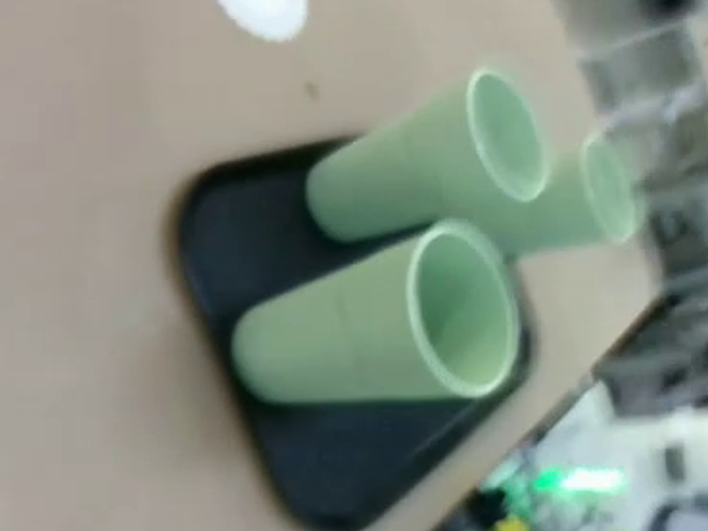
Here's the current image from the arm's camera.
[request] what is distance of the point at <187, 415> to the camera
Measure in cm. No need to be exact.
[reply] 40 centimetres
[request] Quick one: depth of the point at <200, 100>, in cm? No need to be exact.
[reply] 45 centimetres
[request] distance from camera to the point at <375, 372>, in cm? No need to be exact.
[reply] 35 centimetres
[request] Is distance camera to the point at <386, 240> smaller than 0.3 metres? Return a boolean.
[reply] false
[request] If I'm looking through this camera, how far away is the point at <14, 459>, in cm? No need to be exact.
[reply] 32 centimetres
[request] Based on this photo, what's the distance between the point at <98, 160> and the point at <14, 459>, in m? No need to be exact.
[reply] 0.18 metres
